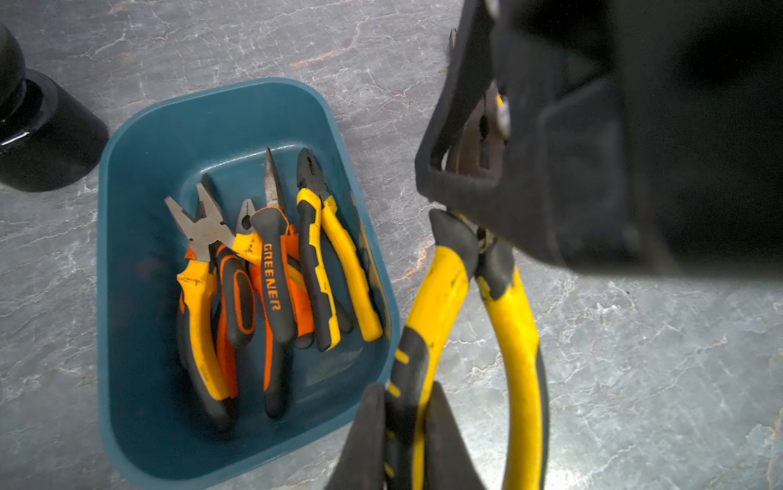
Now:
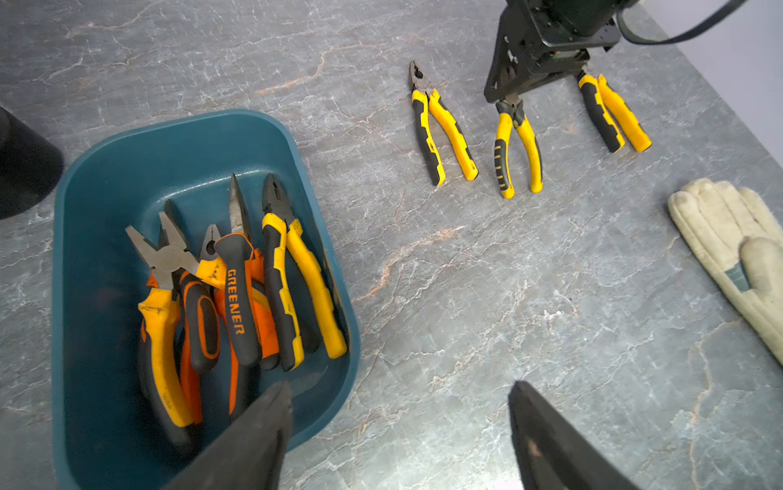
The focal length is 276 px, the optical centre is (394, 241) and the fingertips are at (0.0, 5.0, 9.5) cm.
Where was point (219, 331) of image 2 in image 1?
[254, 307]
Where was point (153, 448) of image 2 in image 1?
[190, 419]
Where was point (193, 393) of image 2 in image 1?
[228, 367]
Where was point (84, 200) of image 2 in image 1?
[126, 170]
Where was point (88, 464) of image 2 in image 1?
[130, 428]
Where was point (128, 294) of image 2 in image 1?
[167, 265]
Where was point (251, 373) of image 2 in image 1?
[285, 351]
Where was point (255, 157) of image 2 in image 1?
[290, 131]
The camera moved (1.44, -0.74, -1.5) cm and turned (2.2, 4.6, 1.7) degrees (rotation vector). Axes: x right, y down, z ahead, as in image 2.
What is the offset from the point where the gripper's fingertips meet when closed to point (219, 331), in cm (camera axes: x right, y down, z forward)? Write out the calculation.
In image 1: (254, 307)
Lens distortion: small
With the camera's turn undone = (254, 307) rotated by (-2.2, -4.6, -1.7) degrees = (226, 326)
Disparity in x = 226 - 219 = 7 px, too small to triangulate
Depth by eye ≈ 20.2 cm
Right of the camera ≈ -12.9 cm
Down from the camera ≈ 6.2 cm
Offset = (right, down, depth) - fingertips = (-12.9, 6.2, 20.2) - (0.0, 5.0, 9.5) = (-12.9, 1.2, 10.7) cm
Between the fingers? no
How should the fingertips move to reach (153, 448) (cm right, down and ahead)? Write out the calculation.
In image 1: (190, 419)
Lens distortion: small
With the camera's turn undone = (190, 419) rotated by (-2.2, -4.6, -1.7) degrees = (153, 454)
Disparity in y = 454 - 448 = 6 px, too small to triangulate
Depth by eye ≈ 18.4 cm
Right of the camera ≈ -16.2 cm
Down from the camera ≈ 13.0 cm
Offset = (right, down, depth) - fingertips = (-16.2, 13.0, 18.4) - (0.0, 5.0, 9.5) = (-16.2, 8.0, 8.9) cm
Between the fingers? no
